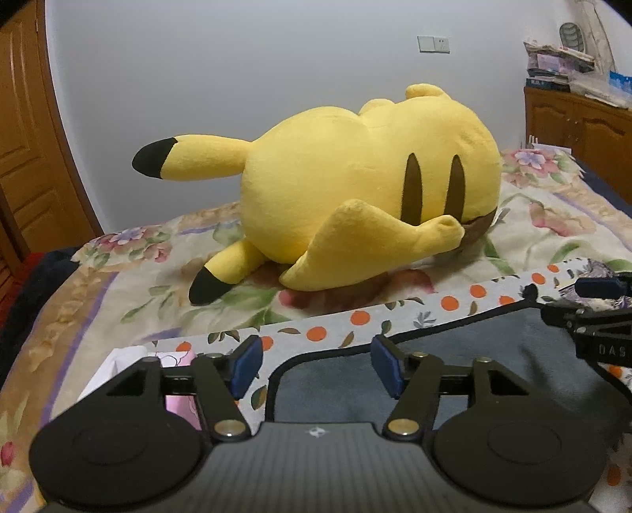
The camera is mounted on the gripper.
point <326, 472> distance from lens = 0.05 m
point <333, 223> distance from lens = 0.27 m
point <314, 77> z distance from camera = 1.13 m
